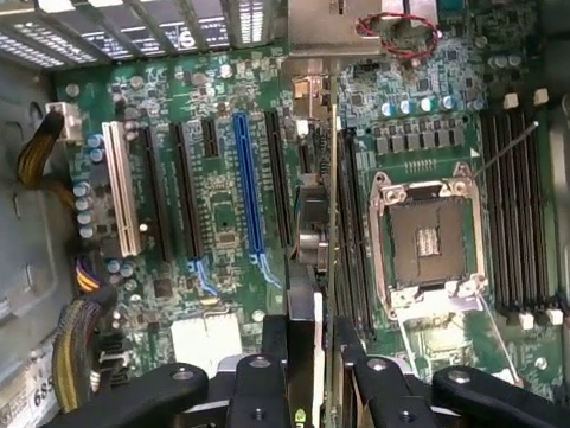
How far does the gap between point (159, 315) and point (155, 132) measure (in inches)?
4.84

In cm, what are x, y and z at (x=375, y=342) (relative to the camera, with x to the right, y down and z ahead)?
(6.1, 8.8, 32.3)

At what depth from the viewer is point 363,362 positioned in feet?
0.384

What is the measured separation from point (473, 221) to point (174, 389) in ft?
0.892

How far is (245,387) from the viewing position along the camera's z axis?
0.098 metres

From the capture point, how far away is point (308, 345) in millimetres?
141

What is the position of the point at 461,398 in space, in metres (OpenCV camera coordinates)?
(0.037, 0.039, 0.100)

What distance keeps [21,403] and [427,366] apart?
0.825 feet

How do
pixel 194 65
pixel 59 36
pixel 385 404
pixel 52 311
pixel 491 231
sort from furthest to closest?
pixel 491 231, pixel 194 65, pixel 52 311, pixel 59 36, pixel 385 404

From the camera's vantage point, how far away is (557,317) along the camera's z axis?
0.313m

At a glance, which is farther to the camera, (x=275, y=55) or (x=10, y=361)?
(x=275, y=55)

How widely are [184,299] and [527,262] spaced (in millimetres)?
236

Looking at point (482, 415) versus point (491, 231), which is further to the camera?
point (491, 231)

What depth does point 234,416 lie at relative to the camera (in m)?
0.086

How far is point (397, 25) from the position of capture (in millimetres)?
292

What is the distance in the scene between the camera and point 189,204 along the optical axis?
0.982 feet

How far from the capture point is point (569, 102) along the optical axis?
29.5 cm

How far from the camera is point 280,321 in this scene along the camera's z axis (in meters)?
0.143

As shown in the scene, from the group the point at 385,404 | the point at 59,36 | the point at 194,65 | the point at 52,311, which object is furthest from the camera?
the point at 194,65

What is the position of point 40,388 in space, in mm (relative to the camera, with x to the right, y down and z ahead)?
(-133, 95, 251)

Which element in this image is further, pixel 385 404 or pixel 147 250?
pixel 147 250

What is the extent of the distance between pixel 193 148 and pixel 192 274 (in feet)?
0.274

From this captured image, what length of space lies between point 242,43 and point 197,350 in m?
0.201
